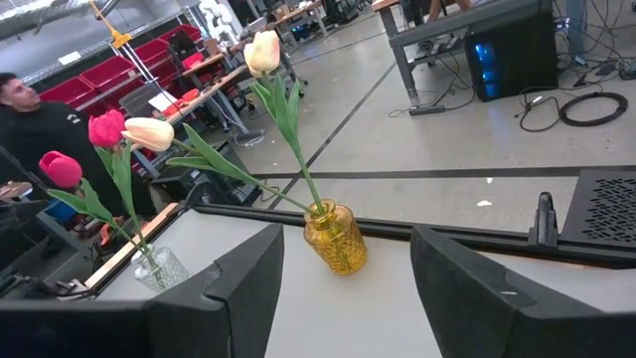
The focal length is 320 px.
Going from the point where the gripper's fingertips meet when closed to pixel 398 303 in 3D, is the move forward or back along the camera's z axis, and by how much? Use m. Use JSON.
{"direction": "forward", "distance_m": 0.257}

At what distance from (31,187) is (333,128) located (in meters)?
2.36

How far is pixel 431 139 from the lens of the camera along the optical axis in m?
2.17

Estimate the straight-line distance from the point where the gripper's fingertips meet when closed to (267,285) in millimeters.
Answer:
38

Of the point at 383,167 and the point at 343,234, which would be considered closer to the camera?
the point at 343,234

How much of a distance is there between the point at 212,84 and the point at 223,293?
3.79 metres

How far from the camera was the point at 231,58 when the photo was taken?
3.69 m

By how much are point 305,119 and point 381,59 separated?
4.398ft

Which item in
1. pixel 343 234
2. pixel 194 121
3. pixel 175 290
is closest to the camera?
pixel 175 290

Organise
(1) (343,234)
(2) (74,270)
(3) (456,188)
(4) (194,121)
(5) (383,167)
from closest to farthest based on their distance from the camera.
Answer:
(1) (343,234), (3) (456,188), (5) (383,167), (2) (74,270), (4) (194,121)

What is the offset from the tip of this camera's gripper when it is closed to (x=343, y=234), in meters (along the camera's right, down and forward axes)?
(0.020, 0.050, 0.303)

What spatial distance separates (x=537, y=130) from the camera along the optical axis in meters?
1.77

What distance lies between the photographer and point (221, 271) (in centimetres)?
6.9

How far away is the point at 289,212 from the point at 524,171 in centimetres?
145.6

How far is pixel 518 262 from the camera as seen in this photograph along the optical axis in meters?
0.34

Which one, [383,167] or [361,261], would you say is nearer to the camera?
[361,261]

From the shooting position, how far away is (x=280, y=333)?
1.352 feet

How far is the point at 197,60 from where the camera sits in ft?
14.19

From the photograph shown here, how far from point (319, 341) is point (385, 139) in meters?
2.19

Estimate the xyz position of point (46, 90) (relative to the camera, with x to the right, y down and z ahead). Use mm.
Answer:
(-3137, -1032, 3658)

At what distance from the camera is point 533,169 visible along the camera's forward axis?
5.135 ft

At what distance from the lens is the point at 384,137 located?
2486mm

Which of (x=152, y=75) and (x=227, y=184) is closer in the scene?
(x=227, y=184)

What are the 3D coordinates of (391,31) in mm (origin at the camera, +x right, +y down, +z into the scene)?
(573, -1193, 2558)

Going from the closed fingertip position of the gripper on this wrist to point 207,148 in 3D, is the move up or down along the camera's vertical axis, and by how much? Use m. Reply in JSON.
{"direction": "up", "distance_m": 0.054}

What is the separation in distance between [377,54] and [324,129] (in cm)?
179.3

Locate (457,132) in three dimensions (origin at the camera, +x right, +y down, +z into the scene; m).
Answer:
(0.907, -0.315, 2.104)
